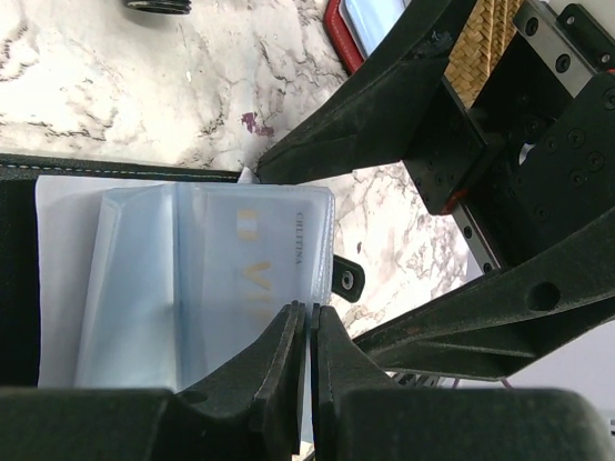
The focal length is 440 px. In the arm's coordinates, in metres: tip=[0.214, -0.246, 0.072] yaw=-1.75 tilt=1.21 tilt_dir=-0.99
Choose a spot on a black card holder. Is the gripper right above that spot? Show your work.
Black card holder: pixel (6, 334)
Going straight down, the gripper lands at: (256, 306)
Gap right in the picture ≈ -0.066 m
Gap up in the picture ≈ 0.004 m
Picture right, in the arm's axes = (cos(yaw), sin(yaw)) = (cos(-1.75), sin(-1.75)) = (-0.178, -0.984)
Picture up, in the arm's axes = (-sin(yaw), cos(yaw)) = (0.984, -0.178)
Move = gap right · picture right + gap up · picture up = -0.066 · (-0.178, -0.984) + 0.004 · (0.984, -0.178) = (0.016, 0.064) m
Target = tip + move = (0.214, -0.246) + (0.016, 0.064) = (0.230, -0.182) m
Length of the move = √(0.016² + 0.064²) = 0.066 m
Lined up (within 0.02 m)? 0.066 ≥ 0.02, so no
